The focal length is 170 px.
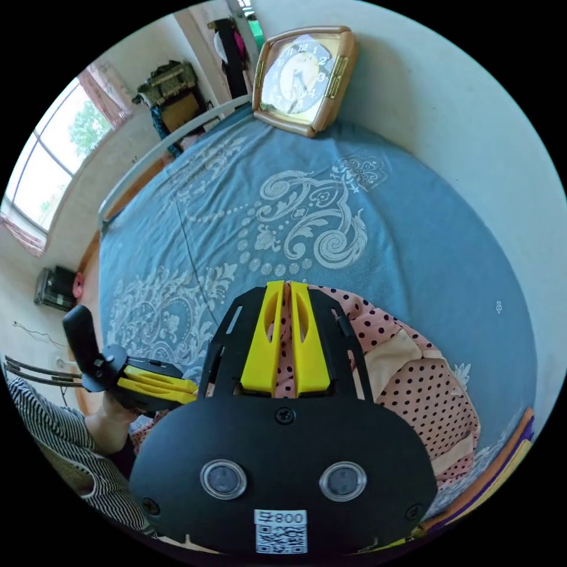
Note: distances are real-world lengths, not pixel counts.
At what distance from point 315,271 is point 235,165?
456 millimetres

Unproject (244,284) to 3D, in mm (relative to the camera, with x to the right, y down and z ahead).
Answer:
(-83, -8, 326)

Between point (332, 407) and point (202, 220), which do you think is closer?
point (332, 407)

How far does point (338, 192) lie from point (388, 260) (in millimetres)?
194

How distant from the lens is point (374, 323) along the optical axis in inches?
8.86

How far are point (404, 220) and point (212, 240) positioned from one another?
44.7cm

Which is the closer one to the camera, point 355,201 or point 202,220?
point 355,201

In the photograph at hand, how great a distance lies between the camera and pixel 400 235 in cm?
28.1

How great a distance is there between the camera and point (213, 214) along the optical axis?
401mm

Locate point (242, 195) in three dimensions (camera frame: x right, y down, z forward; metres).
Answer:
(-0.117, -0.248, 0.398)

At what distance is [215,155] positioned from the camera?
498 mm

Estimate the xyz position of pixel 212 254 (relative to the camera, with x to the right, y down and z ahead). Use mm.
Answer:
(-171, -80, 363)

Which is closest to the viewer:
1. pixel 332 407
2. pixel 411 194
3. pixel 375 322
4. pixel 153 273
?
pixel 332 407

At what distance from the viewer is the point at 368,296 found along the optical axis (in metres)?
0.271

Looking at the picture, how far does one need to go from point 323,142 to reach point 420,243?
1.374 ft

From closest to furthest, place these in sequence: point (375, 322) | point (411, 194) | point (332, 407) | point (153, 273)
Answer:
point (332, 407) < point (375, 322) < point (411, 194) < point (153, 273)

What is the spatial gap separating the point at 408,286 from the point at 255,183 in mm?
445

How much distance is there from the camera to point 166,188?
51.5 cm

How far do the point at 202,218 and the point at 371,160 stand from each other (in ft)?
1.649

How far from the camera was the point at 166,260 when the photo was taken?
396mm

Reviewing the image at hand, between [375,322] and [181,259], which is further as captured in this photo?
[181,259]

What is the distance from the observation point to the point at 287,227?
1.122ft

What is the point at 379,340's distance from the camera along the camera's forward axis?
0.716 ft
